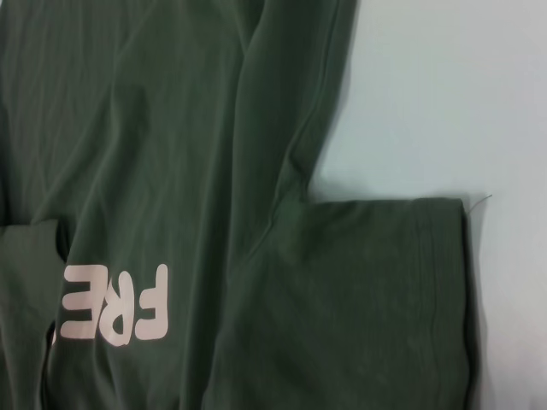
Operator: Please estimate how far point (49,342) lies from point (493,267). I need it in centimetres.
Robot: Around 32.9 centimetres
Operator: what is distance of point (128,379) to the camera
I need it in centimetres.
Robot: Around 32.9 centimetres
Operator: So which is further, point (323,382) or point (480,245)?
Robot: Point (323,382)
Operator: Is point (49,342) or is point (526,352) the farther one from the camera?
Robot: Point (49,342)
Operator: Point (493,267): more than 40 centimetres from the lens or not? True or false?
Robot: False
